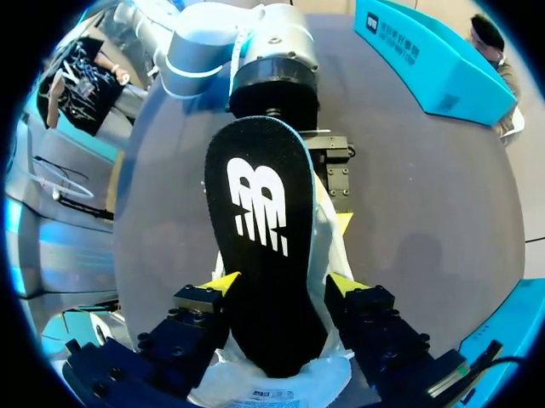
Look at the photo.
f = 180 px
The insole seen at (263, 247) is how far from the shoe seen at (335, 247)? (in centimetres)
About 4.5cm.

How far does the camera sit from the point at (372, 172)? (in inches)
About 7.9in.

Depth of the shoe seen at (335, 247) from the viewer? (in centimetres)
About 10.9cm.

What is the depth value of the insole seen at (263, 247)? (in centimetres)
About 10.3cm.

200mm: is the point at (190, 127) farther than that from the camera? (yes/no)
Yes.

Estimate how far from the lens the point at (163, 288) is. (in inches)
About 8.2in.

